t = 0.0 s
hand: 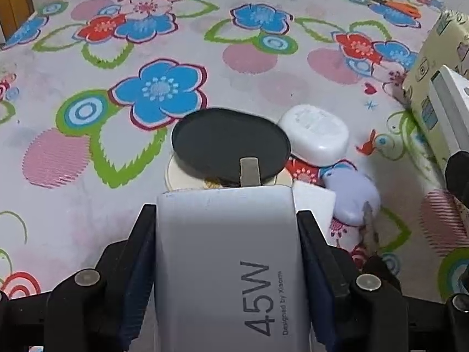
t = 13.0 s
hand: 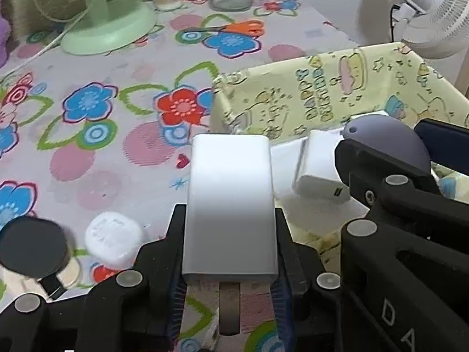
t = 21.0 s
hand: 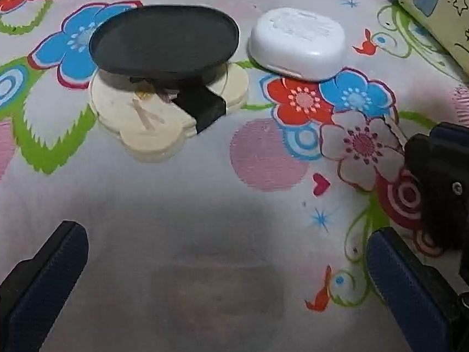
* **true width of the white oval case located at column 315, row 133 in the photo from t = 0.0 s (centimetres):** 5.2
